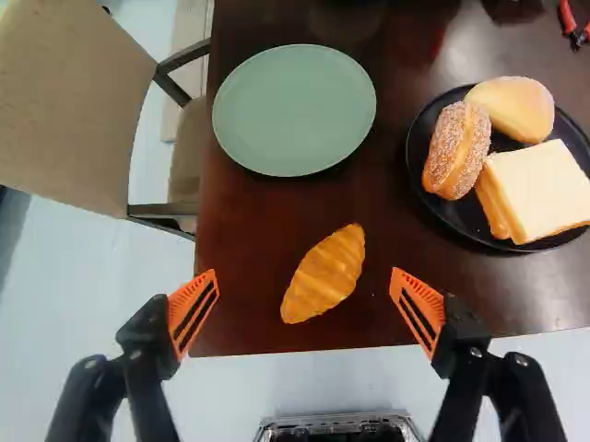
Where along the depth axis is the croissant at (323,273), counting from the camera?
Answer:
roughly 9.5 in
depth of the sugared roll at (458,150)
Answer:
roughly 10.0 in
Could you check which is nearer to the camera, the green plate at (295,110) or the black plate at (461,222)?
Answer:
the black plate
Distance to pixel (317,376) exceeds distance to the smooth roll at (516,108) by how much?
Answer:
roughly 24.3 in
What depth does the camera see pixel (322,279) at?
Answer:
roughly 9.5 in
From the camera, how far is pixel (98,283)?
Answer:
roughly 43.1 in
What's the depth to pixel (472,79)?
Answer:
roughly 13.8 in
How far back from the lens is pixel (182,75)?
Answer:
roughly 57.4 in
